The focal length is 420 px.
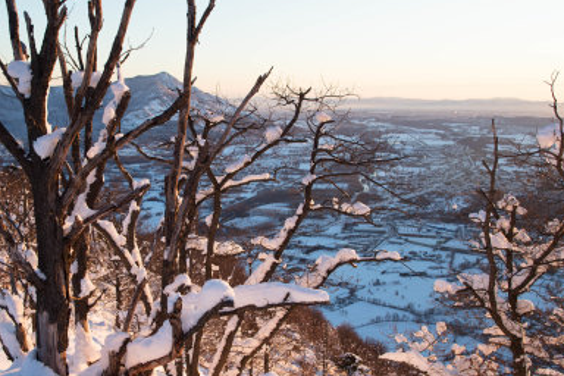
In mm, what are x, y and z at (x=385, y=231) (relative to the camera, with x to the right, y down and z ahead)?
(15986, 7103, 68353)

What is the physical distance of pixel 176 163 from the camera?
3.97 m

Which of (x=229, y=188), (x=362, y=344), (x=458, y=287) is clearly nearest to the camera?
(x=229, y=188)

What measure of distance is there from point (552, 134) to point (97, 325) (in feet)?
58.4

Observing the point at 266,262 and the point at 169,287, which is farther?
the point at 266,262

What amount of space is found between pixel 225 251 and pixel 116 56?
12.6 feet

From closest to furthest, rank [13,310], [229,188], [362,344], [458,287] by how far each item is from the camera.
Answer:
[13,310] → [229,188] → [458,287] → [362,344]

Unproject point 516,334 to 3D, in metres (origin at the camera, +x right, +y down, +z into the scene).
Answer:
(3.91, 2.51, 7.43)

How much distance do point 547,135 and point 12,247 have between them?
702 cm

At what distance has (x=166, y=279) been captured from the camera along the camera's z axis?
4187 millimetres

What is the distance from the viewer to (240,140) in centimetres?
676

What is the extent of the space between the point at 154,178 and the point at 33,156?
222 ft

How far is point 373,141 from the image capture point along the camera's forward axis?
705cm

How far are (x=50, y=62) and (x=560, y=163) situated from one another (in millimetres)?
6742

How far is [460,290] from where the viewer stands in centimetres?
715

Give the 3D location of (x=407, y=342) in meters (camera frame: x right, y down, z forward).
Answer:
(3.86, 4.87, 13.22)

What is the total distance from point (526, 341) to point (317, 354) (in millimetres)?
26371

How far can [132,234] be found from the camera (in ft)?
18.5

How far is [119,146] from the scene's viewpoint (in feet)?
12.1

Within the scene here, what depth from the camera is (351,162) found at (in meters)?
5.80

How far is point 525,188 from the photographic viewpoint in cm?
783

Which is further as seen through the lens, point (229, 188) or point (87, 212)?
point (229, 188)

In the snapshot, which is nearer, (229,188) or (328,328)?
(229,188)
